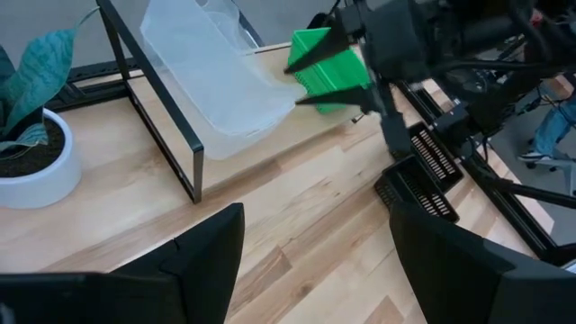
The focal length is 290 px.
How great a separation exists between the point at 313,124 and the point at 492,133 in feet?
1.514

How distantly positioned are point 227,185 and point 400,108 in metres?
0.526

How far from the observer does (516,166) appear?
9.581 feet

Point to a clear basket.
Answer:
(216,81)

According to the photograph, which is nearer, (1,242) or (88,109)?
(1,242)

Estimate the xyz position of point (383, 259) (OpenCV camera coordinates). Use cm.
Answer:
(16.5, 16.8, 51.5)

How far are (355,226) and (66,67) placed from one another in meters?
0.457

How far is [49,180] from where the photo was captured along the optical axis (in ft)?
1.008

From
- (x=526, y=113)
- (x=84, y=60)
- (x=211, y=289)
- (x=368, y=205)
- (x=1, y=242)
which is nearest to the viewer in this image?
(x=211, y=289)

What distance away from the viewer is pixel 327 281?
0.449 m

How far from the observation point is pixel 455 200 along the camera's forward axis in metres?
0.684

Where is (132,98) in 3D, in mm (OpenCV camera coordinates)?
(-234, -99, 428)

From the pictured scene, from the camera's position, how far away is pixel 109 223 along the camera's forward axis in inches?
14.20

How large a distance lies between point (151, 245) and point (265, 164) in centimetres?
21.5

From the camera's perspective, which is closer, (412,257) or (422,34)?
(412,257)

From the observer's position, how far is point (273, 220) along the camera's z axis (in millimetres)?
459

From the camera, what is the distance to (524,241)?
725mm

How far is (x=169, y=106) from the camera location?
0.897ft
